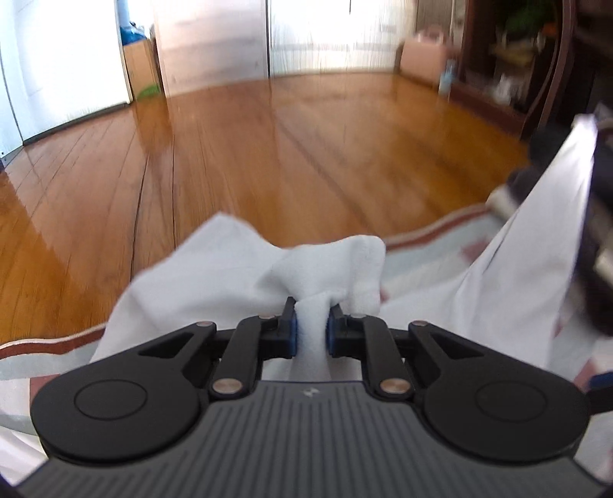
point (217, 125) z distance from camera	69 centimeters.
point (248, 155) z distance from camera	57 centimeters.
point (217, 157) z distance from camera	56 centimeters.
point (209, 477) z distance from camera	4 centimeters.
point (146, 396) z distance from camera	5 centimeters.
